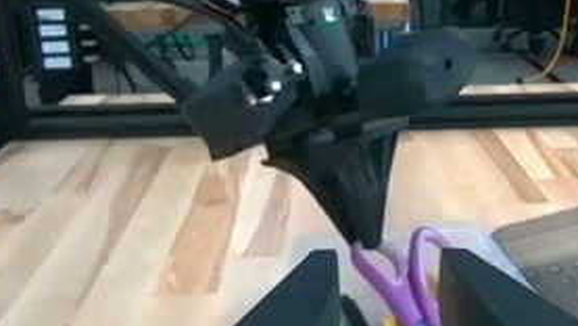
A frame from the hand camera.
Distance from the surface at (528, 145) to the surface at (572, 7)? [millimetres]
3972 millimetres

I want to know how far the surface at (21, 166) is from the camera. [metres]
0.740 metres

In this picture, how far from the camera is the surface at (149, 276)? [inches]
19.7 inches

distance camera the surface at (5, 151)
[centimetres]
78.9 centimetres

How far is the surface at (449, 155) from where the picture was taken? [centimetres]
69.0 centimetres

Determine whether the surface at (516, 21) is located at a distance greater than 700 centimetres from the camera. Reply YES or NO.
NO

